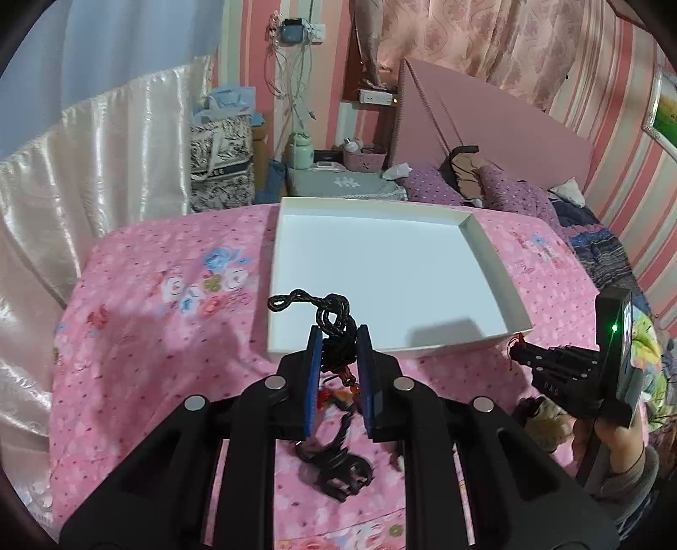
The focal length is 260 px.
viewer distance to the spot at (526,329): 28.4 centimetres
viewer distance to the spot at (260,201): 88.8 centimetres
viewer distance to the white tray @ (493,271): 36.2 centimetres
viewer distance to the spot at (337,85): 92.9 centimetres
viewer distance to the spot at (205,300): 27.3 centimetres
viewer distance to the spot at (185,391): 20.6 centimetres
